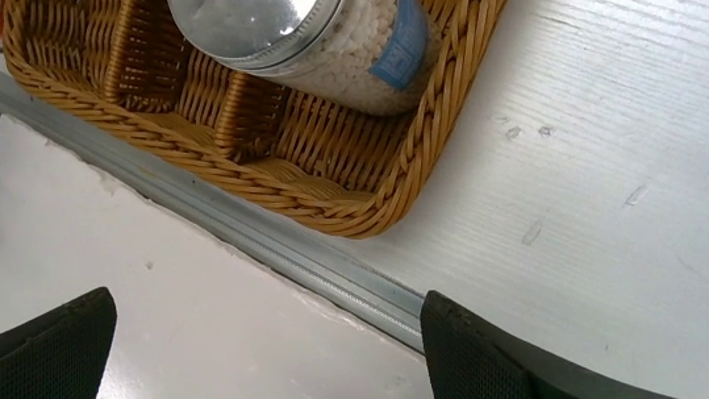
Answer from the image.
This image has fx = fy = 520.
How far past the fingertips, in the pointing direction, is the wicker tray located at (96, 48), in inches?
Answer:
10.3 inches.
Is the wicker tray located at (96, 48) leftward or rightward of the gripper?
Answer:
Left.
